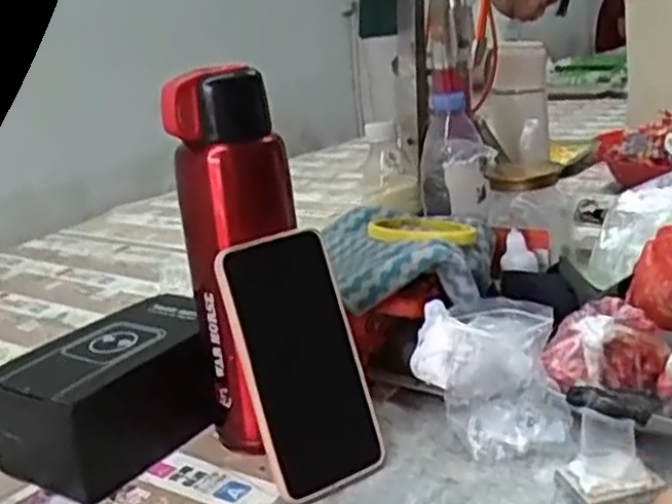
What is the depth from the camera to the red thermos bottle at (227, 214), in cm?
55.2
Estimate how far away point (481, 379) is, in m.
0.529
